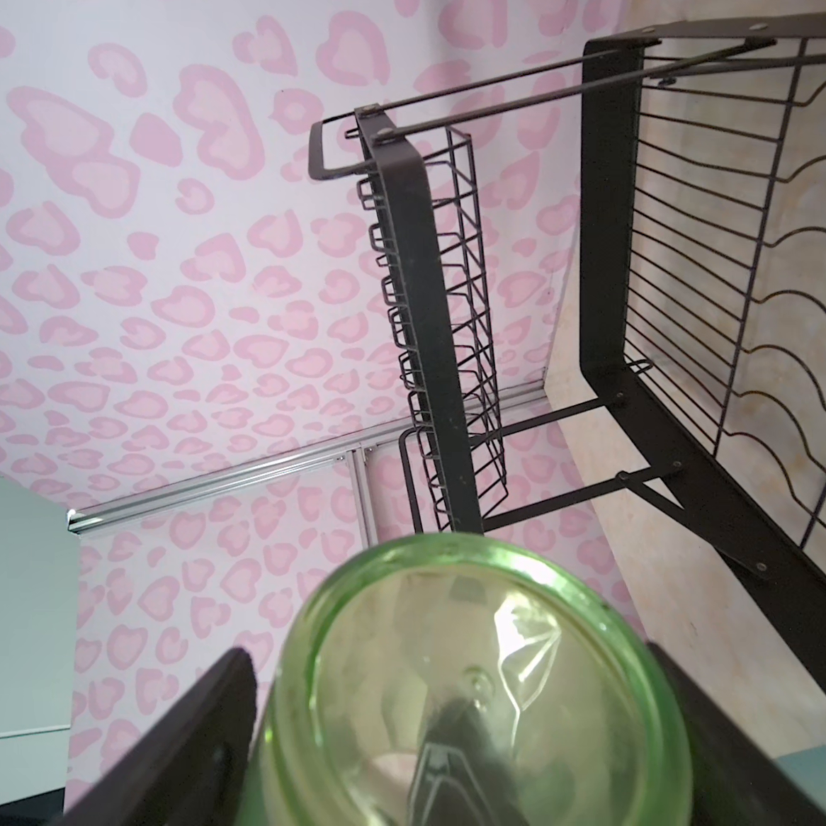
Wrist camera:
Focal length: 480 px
What lateral offset separates the green cup from the gripper's fingertips in millimetres?
right by 5 mm
